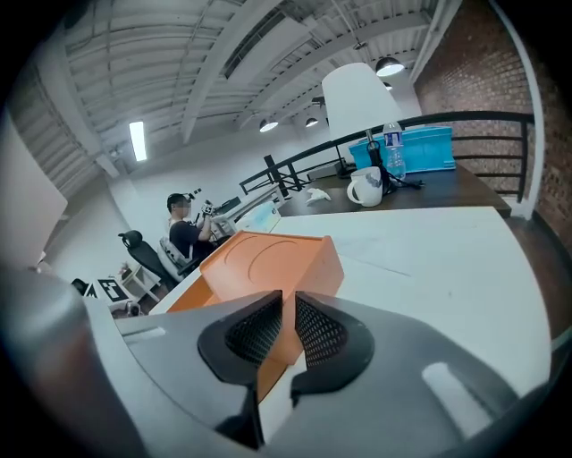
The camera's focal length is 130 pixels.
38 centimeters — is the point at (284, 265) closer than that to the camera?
Yep.
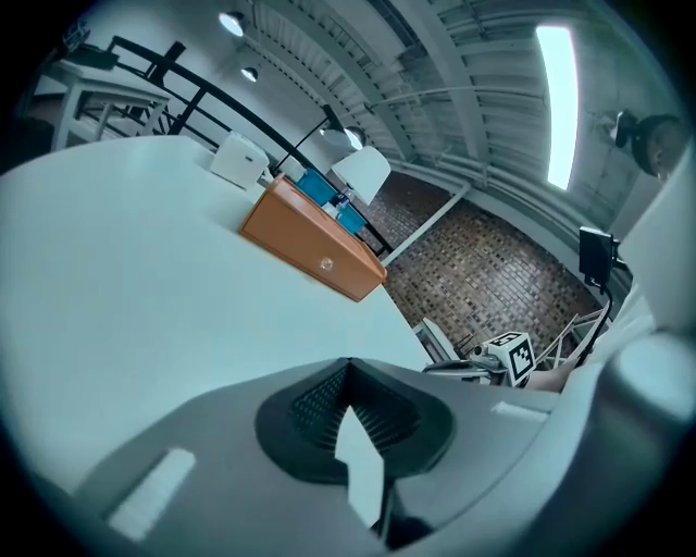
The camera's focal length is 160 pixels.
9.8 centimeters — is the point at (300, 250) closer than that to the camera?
Nope.
